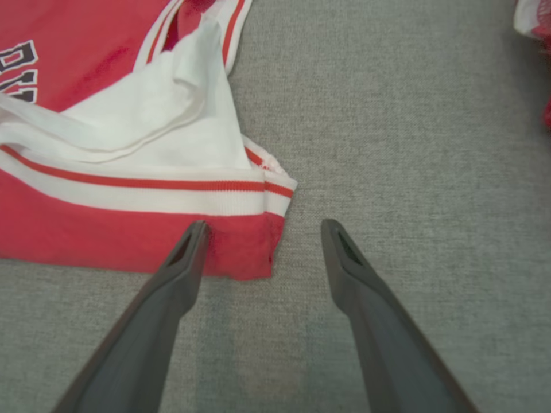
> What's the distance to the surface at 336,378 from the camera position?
10.5 centimeters
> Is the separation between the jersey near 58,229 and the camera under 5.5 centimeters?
no
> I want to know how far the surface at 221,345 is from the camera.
10.9 centimeters
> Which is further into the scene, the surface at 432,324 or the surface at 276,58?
the surface at 276,58
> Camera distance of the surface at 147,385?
6.0 centimeters
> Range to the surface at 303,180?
12.8 centimeters
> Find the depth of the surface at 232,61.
14.8 centimeters
